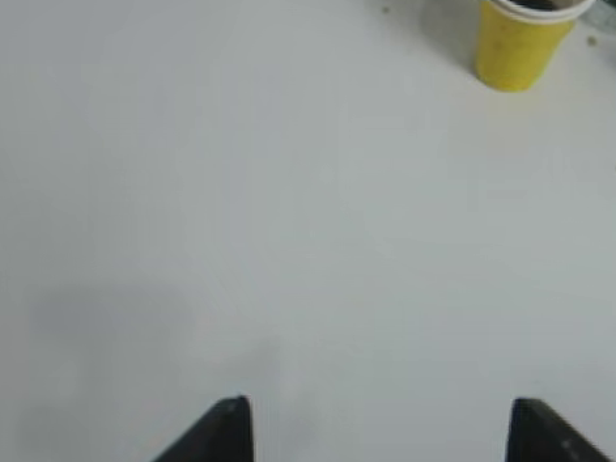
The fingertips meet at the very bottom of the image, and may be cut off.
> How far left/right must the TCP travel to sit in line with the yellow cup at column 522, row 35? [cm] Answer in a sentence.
The arm's lateral step to align the jaws with the yellow cup at column 522, row 35 is 8.9 centimetres to the right.
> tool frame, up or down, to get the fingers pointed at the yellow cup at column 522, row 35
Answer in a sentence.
In the gripper frame, pointing straight at the yellow cup at column 522, row 35 requires the gripper to move up.
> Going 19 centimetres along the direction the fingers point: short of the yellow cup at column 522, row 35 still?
yes
